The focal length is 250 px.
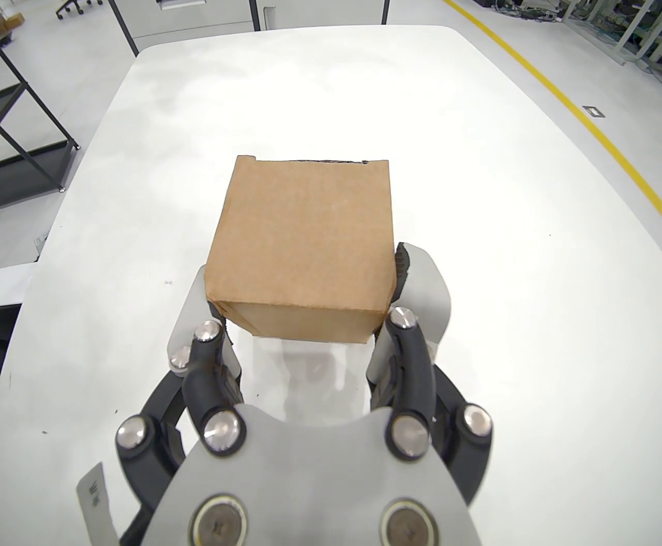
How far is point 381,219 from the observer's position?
0.111m

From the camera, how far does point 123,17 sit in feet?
1.953

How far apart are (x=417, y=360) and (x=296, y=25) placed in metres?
0.914

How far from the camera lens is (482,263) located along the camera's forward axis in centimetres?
20.4

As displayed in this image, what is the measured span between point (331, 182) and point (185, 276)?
15.1 cm

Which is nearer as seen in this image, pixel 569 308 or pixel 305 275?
pixel 305 275

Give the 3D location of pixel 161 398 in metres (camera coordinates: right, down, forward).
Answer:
(-0.050, 0.042, 0.079)

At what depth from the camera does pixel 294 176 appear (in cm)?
12.2

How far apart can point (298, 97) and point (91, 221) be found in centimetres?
27.8

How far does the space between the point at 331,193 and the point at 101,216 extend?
0.816 ft

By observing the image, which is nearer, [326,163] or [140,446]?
[140,446]

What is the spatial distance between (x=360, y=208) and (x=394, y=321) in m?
0.055

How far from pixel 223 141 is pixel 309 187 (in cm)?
22.4

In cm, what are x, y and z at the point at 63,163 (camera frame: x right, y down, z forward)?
(-137.5, -56.2, 127.7)

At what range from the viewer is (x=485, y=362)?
6.58 inches

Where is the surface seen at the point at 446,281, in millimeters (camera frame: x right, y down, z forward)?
(103, 12, 198)

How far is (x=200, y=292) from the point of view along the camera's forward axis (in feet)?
0.338

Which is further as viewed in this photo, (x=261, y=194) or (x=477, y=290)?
(x=477, y=290)

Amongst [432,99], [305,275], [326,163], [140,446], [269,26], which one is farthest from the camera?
[269,26]

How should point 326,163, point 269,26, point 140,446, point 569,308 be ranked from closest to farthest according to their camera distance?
point 140,446, point 326,163, point 569,308, point 269,26

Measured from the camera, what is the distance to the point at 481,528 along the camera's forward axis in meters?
0.126

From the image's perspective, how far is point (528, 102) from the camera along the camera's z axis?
318mm

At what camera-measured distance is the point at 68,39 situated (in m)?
2.299
